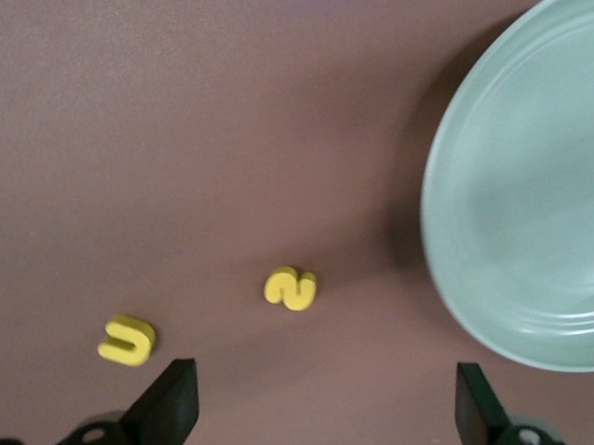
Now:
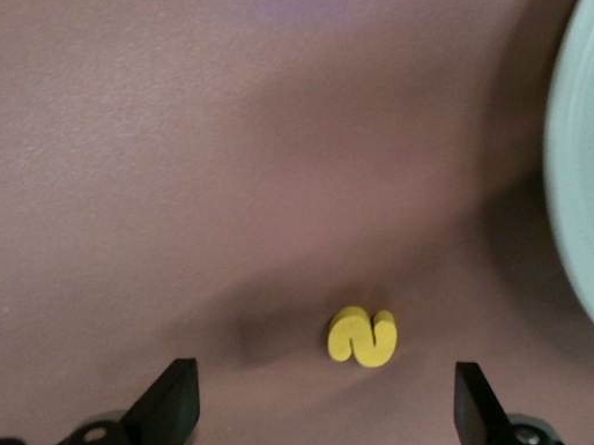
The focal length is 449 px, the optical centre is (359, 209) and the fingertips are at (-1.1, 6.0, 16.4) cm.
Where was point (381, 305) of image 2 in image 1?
[307, 268]
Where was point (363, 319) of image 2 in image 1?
[293, 276]
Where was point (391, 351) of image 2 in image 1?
[309, 300]
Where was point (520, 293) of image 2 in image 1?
[404, 273]
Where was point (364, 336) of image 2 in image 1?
[292, 287]
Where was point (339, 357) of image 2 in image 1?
[271, 300]
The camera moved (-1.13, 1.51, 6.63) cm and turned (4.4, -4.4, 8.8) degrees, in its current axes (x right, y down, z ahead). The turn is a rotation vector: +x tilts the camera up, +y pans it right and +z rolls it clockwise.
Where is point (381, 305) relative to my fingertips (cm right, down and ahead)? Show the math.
In image 1: (307, 268)
Lens distortion: small
With the camera's turn undone = (307, 268) rotated by (-4.4, 4.4, -8.8) degrees = (353, 308)
Disparity in x = 353 - 381 = -28 px
Pixels from centre = 353 - 359 = -6 px
Depth = (focal length * move right - pixels from centre * move ahead) / disparity = (449 * (-1.13) - (-6) * 6.63) / (-28) = (-507.37 - (-39.78)) / (-28) = -467.59 / (-28) = 16.7 cm
Right of the camera = (x - centre x) * depth / focal length = (381 - 359) * 16.7 / 449 = 0.8 cm
Down from the camera = (y - centre y) * depth / focal length = (305 - 209) * 16.7 / 449 = 3.6 cm
Offset = (right, down, depth) - fingertips = (0.8, 3.6, 16.7) - (-1.1, 6.0, 16.4) = (1.9, -2.4, 0.3) cm
Between the fingers? no
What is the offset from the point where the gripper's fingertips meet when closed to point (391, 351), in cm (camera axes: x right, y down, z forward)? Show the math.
In image 1: (309, 300)
Lens distortion: small
With the camera's turn undone = (309, 300) rotated by (-4.4, 4.4, -8.8) degrees = (360, 340)
Disparity in x = 360 - 391 = -31 px
Pixels from centre = 360 - 359 = 1 px
Depth = (focal length * move right - pixels from centre * move ahead) / disparity = (449 * (-1.13) - 1 * 6.63) / (-31) = (-507.37 - 6.63) / (-31) = -514 / (-31) = 16.6 cm
Right of the camera = (x - centre x) * depth / focal length = (391 - 359) * 16.6 / 449 = 1.2 cm
Down from the camera = (y - centre y) * depth / focal length = (351 - 209) * 16.6 / 449 = 5.2 cm
Offset = (right, down, depth) - fingertips = (1.2, 5.2, 16.6) - (-1.1, 6.0, 16.4) = (2.3, -0.8, 0.2) cm
Between the fingers? maybe
